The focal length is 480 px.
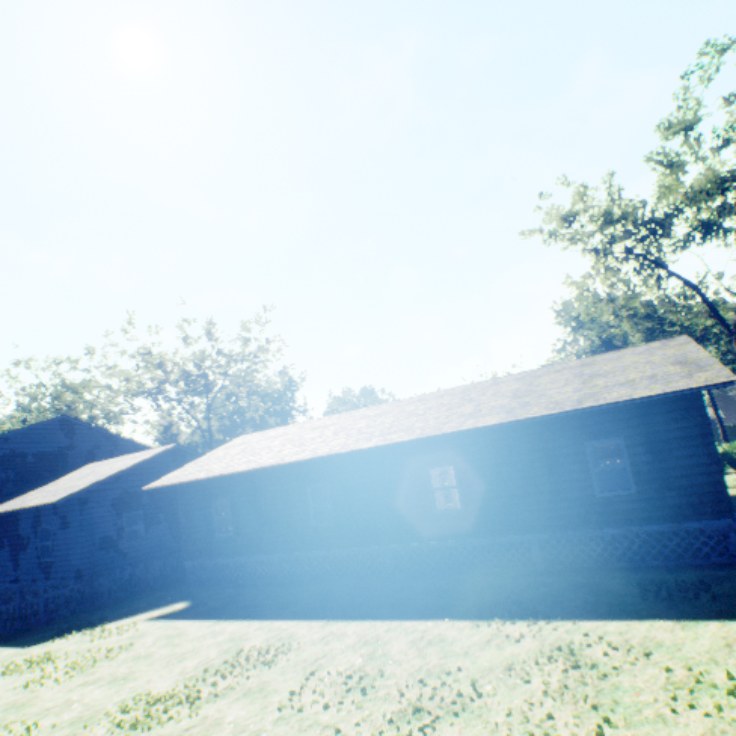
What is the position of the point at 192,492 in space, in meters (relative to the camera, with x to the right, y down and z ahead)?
(-7.79, 5.63, 21.16)

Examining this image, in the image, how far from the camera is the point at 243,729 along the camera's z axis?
23.9 feet

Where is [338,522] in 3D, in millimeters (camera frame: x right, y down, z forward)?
(-1082, 5789, 17469)

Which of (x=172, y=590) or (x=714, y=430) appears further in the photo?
(x=714, y=430)

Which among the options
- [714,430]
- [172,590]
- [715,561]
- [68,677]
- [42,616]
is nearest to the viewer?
[68,677]

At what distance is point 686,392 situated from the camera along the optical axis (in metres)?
11.9

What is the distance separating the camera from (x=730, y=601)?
9.42 meters

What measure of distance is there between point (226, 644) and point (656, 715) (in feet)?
31.4

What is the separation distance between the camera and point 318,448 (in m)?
17.8

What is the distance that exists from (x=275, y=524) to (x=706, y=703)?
600 inches

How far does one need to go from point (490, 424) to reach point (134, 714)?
10.6 m

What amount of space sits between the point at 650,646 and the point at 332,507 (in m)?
11.5

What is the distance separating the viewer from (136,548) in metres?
22.7

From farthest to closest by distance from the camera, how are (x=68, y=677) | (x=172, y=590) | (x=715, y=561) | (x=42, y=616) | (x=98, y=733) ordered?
(x=172, y=590), (x=42, y=616), (x=715, y=561), (x=68, y=677), (x=98, y=733)

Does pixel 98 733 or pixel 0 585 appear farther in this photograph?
pixel 0 585

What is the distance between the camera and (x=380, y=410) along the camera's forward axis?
2128cm

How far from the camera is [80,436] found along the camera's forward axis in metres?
31.9

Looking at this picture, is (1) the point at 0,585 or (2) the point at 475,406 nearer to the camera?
(2) the point at 475,406

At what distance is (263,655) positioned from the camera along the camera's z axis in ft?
34.1

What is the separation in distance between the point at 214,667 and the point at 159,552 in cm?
1536

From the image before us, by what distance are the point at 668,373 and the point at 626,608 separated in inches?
267

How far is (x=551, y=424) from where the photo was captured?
567 inches

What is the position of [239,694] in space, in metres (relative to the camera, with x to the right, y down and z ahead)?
(-2.40, 6.11, 8.62)
